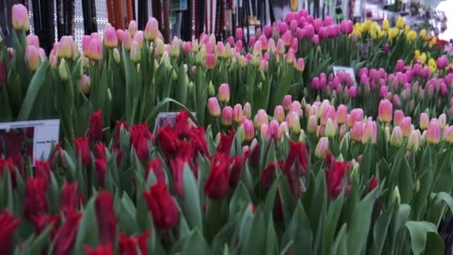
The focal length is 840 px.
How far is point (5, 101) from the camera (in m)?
1.943
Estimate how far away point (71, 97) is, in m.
2.007
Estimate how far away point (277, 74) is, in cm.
276.4
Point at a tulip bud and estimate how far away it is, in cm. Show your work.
Location: (20, 18)
Opposite edges: (17, 4), (24, 30)
Apparent size = √((24 - 17)² + (30 - 4)²) = 27 px
Real size ≈ 6.7 cm
Distance = focal length · real size / apparent size = 840 · 6.7 / 27 = 208.4 cm
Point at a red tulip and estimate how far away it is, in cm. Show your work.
Location: (106, 218)
Opposite edges: (103, 191), (108, 244)
Apparent size = √((108 - 103)² + (244 - 191)²) = 53 px
Real size ≈ 7.9 cm
Distance = focal length · real size / apparent size = 840 · 7.9 / 53 = 125.2 cm
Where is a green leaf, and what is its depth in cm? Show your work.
Location: (191, 200)
Opposite edges: (186, 163), (195, 227)
Apparent size = √((195 - 186)² + (227 - 163)²) = 65 px
Real size ≈ 10.7 cm
Distance = focal length · real size / apparent size = 840 · 10.7 / 65 = 138.3 cm
